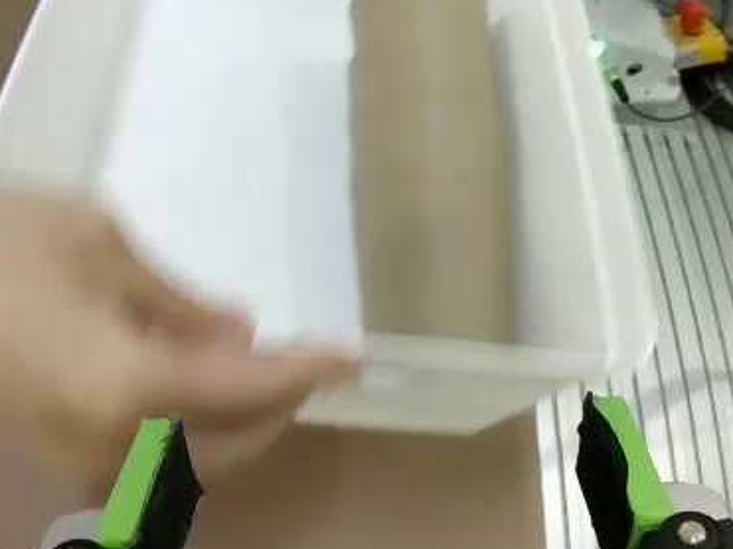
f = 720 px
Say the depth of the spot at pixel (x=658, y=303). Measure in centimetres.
73.1 centimetres
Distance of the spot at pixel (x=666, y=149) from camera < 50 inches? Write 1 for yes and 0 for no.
1
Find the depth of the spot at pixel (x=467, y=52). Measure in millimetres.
351 millimetres
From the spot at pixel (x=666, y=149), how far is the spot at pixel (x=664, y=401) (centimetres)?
34.7 centimetres
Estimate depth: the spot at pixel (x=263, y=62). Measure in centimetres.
42.6 centimetres
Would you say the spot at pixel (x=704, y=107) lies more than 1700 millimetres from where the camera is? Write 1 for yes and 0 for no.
0
